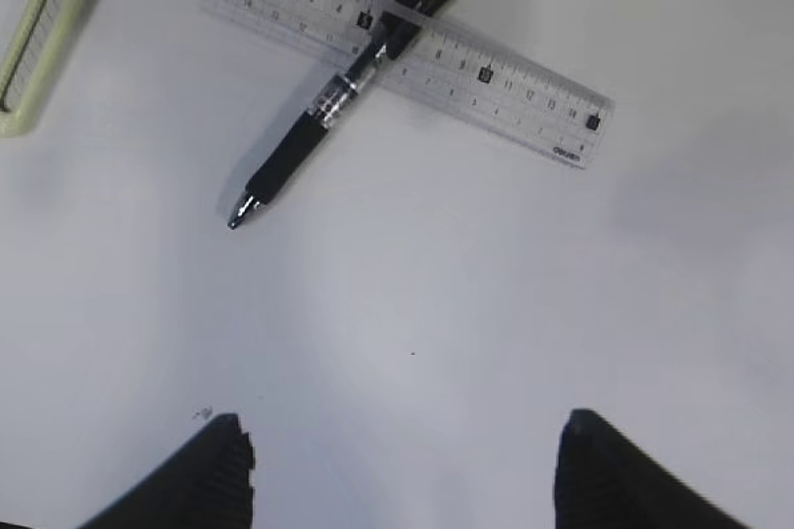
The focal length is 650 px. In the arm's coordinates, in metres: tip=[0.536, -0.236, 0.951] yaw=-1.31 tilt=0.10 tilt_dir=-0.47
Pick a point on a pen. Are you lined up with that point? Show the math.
Pen: pixel (394, 33)
Going straight down, the gripper lands at: (366, 225)
Offset right in the image ~ 0.011 m
Offset up in the image ~ 0.074 m
Image right, in the arm's axes = (cos(yaw), sin(yaw)) = (cos(-1.31), sin(-1.31)) = (0.258, -0.966)
Image up, in the arm's axes = (-sin(yaw), cos(yaw)) = (0.966, 0.258)
Move = offset right * image right + offset up * image up = 0.011 * (0.258, -0.966) + 0.074 * (0.966, 0.258) = (0.074, 0.008) m
Target = tip + move = (0.536, -0.236) + (0.074, 0.008) = (0.610, -0.228) m
Distance to move = sqrt(0.074**2 + 0.008**2) = 0.074 m
Lined up (within 0.02 m)? 0.074 >= 0.02, so no
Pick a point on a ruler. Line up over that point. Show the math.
Ruler: pixel (462, 73)
Going straight down, the gripper lands at: (366, 225)
Offset right in the image ~ 0.039 m
Offset up in the image ~ 0.059 m
Image right, in the arm's axes = (cos(yaw), sin(yaw)) = (cos(-1.31), sin(-1.31)) = (0.258, -0.966)
Image up, in the arm's axes = (-sin(yaw), cos(yaw)) = (0.966, 0.258)
Move = offset right * image right + offset up * image up = 0.039 * (0.258, -0.966) + 0.059 * (0.966, 0.258) = (0.067, -0.022) m
Target = tip + move = (0.536, -0.236) + (0.067, -0.022) = (0.603, -0.258) m
Distance to move = sqrt(0.067**2 + (-0.022)**2) = 0.071 m
Already lined up (within 0.02 m)? 0.071 >= 0.02, so no
